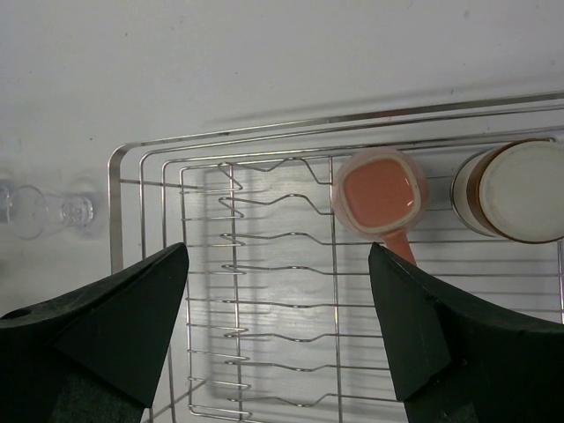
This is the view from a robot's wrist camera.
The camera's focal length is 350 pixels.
What distance separates the point at (x=434, y=364) from the camera? Roughly is fine. Spell it out. -> eight centimetres
Which has the larger depth value, the chrome dish rack at (x=115, y=220) or the point at (x=129, y=132)? (Use "NOT_FOUND" if it's out of view.) -> the point at (x=129, y=132)
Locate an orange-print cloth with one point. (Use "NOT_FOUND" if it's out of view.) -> NOT_FOUND
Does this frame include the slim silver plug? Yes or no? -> no
